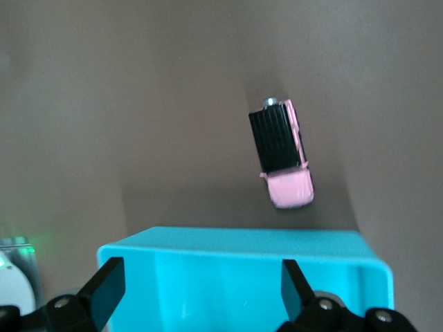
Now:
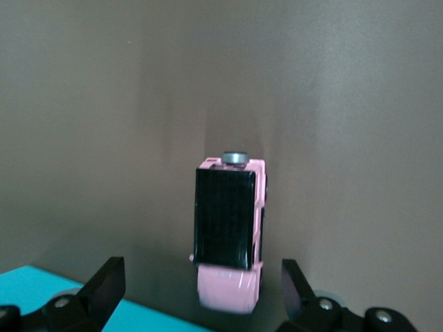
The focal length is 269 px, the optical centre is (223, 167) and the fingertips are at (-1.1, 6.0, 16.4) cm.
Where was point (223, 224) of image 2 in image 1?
[274, 142]
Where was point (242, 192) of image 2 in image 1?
[280, 118]
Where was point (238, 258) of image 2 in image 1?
[290, 160]
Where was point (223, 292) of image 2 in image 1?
[288, 190]
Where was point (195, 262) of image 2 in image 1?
[264, 177]
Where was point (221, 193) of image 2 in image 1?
[268, 123]
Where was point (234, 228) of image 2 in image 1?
[282, 141]
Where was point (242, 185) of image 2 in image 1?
[279, 113]
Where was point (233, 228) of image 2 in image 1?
[281, 142]
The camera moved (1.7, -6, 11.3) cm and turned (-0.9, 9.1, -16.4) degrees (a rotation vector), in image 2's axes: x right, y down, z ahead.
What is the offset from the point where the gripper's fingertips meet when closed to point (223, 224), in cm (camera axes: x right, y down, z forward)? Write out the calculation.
Same point in image 1: (274, 142)
Lens distortion: small
Corrected for the turn = (274, 142) rotated by (0.9, -9.1, 16.4) degrees = (237, 147)
Parallax in y = 147 - 224 = -77 px
Pixels from centre = 147 - 167 = -20 px
Depth = (focal length · move down - pixels from centre · move ahead) / parallax = (269 · (-6) - (-20) · 11.3) / (-77) = (-1614 - (-226)) / (-77) = -1388 / (-77) = 18.0 cm
Right of the camera = (x - centre x) · depth / focal length = (223 - 223) · 18.0 / 269 = 0.0 cm
Down from the camera = (y - centre y) · depth / focal length = (224 - 167) · 18.0 / 269 = 3.8 cm
From the fingertips = (right, down, depth) - fingertips = (0.0, 3.8, 18.0) - (-1.1, 6.0, 16.4) = (1.1, -2.2, 1.6) cm
Is that point where the fingertips would close? no
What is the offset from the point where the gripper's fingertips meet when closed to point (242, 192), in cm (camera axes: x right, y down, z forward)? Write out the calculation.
Same point in image 1: (280, 118)
Lens distortion: small
Corrected for the turn = (280, 118) rotated by (0.9, -9.1, 16.4) degrees = (249, 127)
Parallax in y = 127 - 192 = -65 px
Pixels from centre = 127 - 167 = -40 px
Depth = (focal length · move down - pixels from centre · move ahead) / parallax = (269 · (-6) - (-40) · 11.3) / (-65) = (-1614 - (-452)) / (-65) = -1162 / (-65) = 17.9 cm
Right of the camera = (x - centre x) · depth / focal length = (242 - 223) · 17.9 / 269 = 1.3 cm
Down from the camera = (y - centre y) · depth / focal length = (192 - 167) · 17.9 / 269 = 1.7 cm
From the fingertips = (right, down, depth) - fingertips = (1.3, 1.7, 17.9) - (-1.1, 6.0, 16.4) = (2.4, -4.3, 1.5) cm
Is that point where the fingertips would close? no
